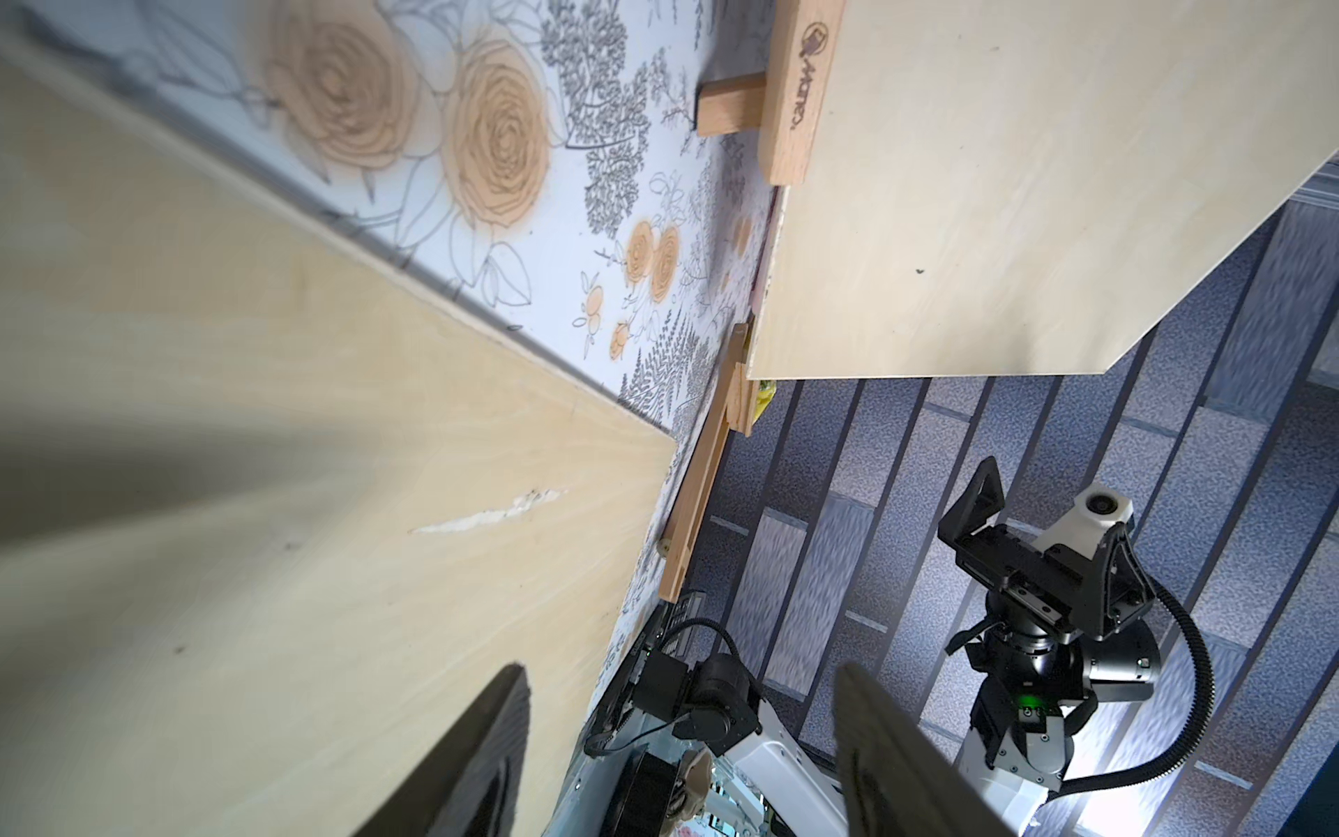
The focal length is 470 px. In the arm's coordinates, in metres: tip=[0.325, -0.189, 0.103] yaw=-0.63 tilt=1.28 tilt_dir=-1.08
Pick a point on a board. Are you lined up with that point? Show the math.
Board: at (1057, 149)
Spot straight below the gripper: (377, 563)
Gap right in the image ≈ 0.269 m
Gap up in the image ≈ 0.001 m
Image right, in the arm's axes = (cos(yaw), sin(yaw)) = (cos(-0.63), sin(-0.63)) = (0.808, -0.589)
Image up, in the arm's axes = (-sin(yaw), cos(yaw)) = (0.589, 0.808)
Move = gap right × image right + gap up × image up = 0.269 × (0.808, -0.589) + 0.001 × (0.589, 0.808) = (0.218, -0.158) m
New position = tip + move = (0.325, -0.189) + (0.218, -0.158) = (0.543, -0.347) m
Length of the move = √(0.218² + (-0.158)²) = 0.269 m
Lined up (within 0.02 m)? 0.269 ≥ 0.02, so no
